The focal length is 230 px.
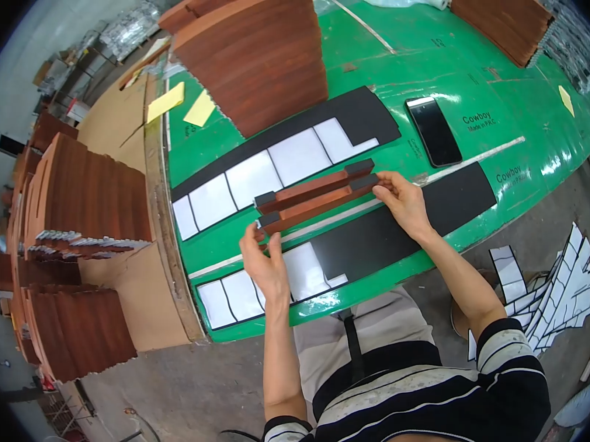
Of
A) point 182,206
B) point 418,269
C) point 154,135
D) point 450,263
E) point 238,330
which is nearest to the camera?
point 450,263

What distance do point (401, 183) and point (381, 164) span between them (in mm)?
80

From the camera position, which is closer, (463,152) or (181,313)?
(463,152)

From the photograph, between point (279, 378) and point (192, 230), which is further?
point (192, 230)

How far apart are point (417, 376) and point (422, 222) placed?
0.223 meters

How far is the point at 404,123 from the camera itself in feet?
1.269

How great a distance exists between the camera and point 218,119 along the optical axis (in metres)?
0.484

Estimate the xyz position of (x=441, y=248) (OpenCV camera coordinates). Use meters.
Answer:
(0.221, 0.042, 0.288)

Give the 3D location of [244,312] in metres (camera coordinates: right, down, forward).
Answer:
(-0.098, 0.173, 0.398)

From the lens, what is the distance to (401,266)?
1.145 feet

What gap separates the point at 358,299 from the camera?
14.32 inches

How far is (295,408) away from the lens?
0.855 ft

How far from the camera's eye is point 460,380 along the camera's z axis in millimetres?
160

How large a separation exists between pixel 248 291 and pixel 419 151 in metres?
0.423

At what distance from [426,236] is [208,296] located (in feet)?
1.348

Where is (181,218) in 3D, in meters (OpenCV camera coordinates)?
(-0.249, -0.005, 0.451)

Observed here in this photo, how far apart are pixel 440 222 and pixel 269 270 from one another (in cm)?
30.9

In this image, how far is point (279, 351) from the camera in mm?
303

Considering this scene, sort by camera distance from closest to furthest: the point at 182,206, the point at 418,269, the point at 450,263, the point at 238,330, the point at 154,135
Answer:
the point at 450,263 < the point at 418,269 < the point at 238,330 < the point at 182,206 < the point at 154,135

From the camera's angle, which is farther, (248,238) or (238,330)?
(238,330)

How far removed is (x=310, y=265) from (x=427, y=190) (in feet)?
0.841

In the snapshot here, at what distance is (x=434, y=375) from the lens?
0.646 ft

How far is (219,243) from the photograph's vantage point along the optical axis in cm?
43.2
